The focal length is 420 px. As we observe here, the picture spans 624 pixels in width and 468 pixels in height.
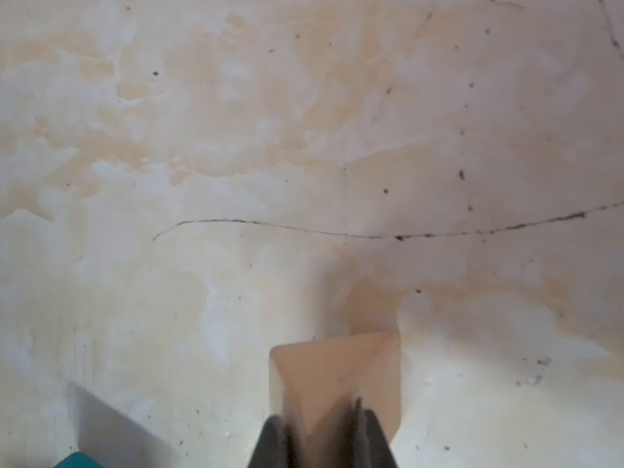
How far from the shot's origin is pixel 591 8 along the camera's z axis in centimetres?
10.9

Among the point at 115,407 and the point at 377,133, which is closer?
the point at 377,133

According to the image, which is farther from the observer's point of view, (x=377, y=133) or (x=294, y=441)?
(x=377, y=133)

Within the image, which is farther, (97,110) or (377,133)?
(97,110)

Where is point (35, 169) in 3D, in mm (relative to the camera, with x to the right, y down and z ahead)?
(-109, -24, 165)

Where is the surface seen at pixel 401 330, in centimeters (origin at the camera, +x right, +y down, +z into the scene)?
(2.7, 2.7, 13.0)

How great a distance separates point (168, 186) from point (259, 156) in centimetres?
3.6

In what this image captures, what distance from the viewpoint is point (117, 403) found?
0.530 feet

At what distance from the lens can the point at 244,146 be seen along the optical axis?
140 millimetres

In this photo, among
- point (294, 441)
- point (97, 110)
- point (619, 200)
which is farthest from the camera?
point (97, 110)

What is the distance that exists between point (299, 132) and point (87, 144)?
84 millimetres

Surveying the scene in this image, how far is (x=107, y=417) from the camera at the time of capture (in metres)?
0.16

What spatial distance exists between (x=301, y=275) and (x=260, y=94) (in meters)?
0.06

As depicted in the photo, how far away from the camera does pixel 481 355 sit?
0.12 m

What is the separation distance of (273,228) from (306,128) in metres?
0.03

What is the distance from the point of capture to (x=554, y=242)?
0.382 ft

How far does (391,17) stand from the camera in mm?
123

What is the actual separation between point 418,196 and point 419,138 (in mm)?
16

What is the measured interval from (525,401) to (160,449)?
0.406 feet

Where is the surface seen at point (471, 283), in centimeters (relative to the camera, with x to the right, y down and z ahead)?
(4.7, 1.3, 12.3)

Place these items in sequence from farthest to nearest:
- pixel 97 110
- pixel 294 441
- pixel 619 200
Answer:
pixel 97 110, pixel 619 200, pixel 294 441

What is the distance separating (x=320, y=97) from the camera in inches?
5.17

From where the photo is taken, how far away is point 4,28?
0.540ft
